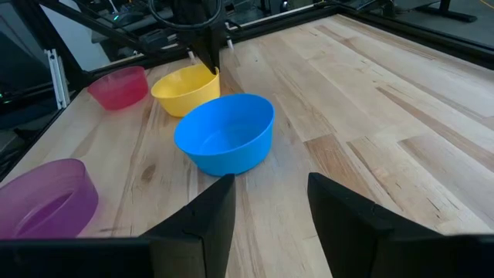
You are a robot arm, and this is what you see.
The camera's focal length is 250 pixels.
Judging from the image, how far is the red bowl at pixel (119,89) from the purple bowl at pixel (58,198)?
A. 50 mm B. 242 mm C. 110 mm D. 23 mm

B. 242 mm

